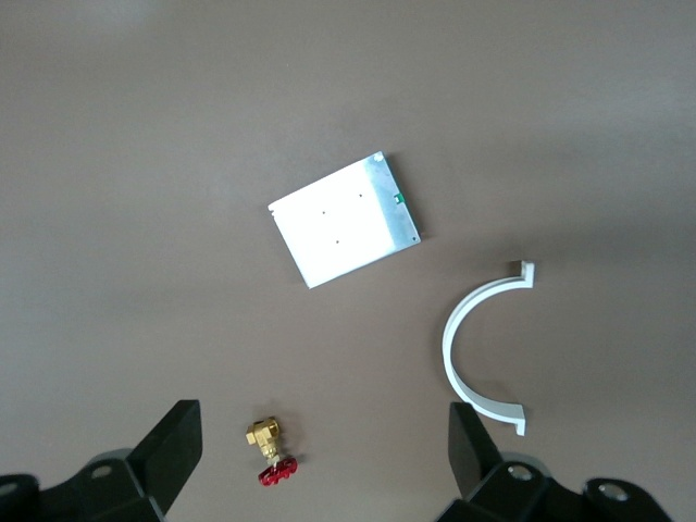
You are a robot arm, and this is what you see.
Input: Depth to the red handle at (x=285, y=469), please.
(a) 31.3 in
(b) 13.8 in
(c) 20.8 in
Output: c
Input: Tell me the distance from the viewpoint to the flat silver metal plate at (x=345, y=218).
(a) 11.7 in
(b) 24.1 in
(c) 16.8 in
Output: c
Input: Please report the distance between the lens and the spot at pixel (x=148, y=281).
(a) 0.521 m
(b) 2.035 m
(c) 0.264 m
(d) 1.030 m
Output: a
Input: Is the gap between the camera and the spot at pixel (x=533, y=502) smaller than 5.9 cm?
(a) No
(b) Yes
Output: a
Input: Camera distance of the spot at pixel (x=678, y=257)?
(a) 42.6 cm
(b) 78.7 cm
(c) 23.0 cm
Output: a
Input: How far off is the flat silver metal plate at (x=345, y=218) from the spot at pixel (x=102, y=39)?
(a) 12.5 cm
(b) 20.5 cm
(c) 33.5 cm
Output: c
